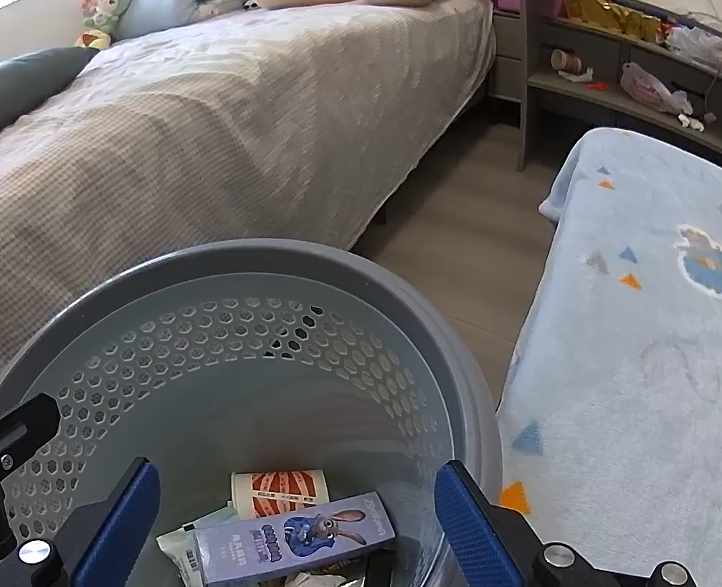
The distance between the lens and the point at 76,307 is 0.23 meters.
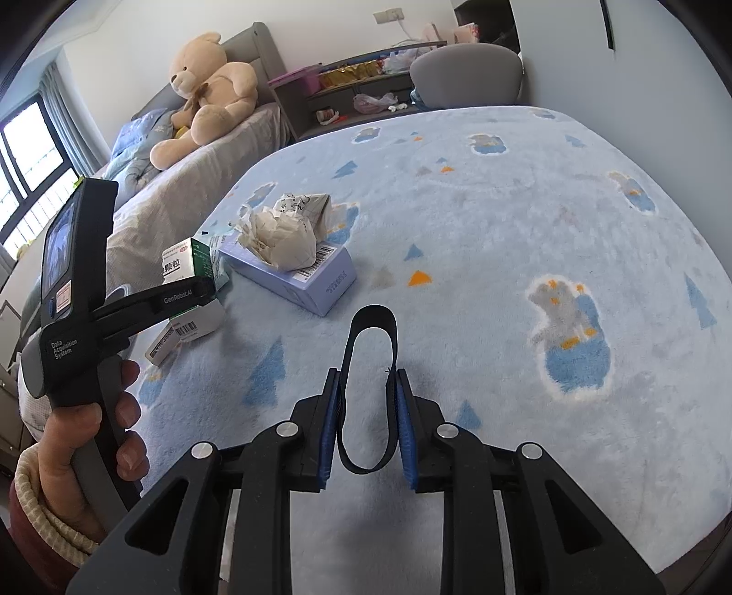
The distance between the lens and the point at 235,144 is 0.98 meters.
